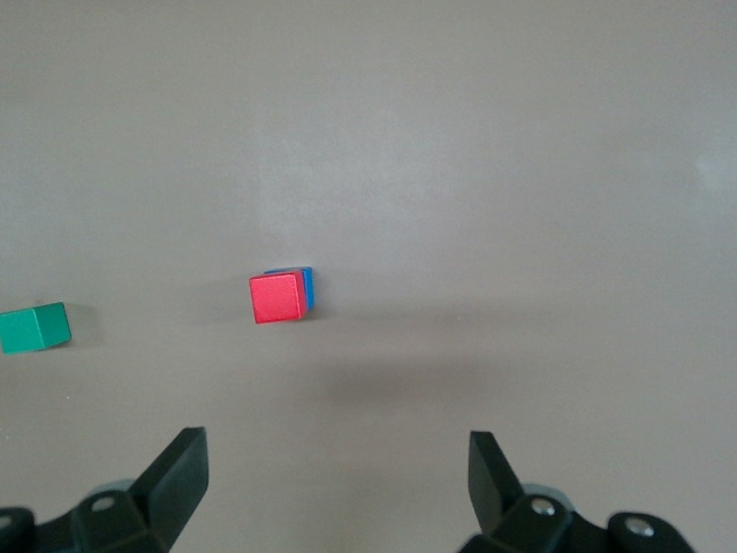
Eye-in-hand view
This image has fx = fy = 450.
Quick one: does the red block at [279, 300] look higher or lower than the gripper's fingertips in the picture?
Higher
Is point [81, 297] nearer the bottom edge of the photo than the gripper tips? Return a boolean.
False
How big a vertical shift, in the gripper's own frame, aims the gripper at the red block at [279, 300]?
0.2 centimeters up
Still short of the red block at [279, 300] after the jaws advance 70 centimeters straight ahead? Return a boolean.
False
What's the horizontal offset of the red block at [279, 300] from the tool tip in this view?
8.2 centimeters to the left
